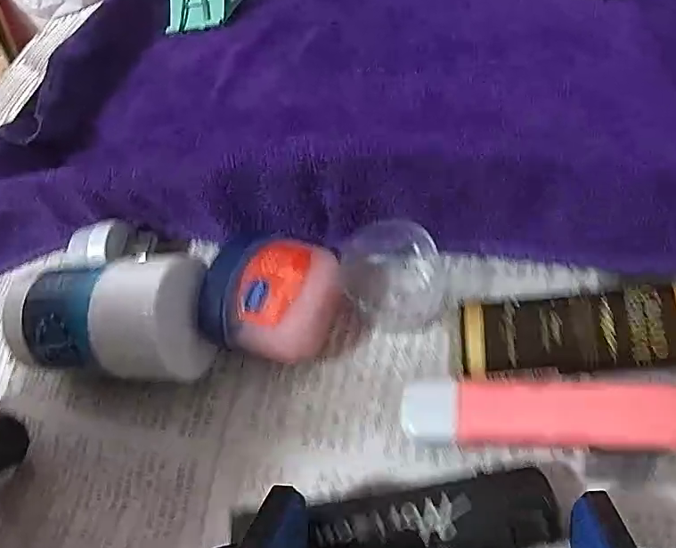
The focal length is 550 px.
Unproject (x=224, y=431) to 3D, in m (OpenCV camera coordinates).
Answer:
(-0.034, 0.044, 0.151)

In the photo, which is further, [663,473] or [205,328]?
[205,328]

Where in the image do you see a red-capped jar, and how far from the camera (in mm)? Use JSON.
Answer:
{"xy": [276, 298], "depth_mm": 146}

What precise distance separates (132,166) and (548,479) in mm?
157

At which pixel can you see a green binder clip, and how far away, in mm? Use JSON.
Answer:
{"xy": [197, 4], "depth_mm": 275}

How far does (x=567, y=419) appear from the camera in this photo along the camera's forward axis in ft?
0.374

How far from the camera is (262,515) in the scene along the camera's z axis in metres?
0.100

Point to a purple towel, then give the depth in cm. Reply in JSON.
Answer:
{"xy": [428, 103], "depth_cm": 19.1}

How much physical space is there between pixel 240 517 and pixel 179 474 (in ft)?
0.088

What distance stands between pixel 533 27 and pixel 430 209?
11.7cm

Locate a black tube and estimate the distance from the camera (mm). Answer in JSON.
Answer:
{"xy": [428, 522], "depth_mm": 110}

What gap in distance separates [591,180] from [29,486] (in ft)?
0.657

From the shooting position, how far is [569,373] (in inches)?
4.84

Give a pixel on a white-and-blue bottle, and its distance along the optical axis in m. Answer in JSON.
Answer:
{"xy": [112, 315], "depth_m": 0.144}

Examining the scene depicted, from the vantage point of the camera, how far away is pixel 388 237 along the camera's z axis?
149 mm

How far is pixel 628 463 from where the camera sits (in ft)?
0.368

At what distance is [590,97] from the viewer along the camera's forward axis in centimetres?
17.1

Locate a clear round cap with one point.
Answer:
[392,271]

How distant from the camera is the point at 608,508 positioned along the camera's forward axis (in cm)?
9.1

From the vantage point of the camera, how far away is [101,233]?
183mm

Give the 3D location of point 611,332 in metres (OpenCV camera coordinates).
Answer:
(0.067, 0.013, 0.122)

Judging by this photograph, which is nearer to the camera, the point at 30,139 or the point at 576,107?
the point at 576,107

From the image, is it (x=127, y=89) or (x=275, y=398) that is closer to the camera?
(x=275, y=398)
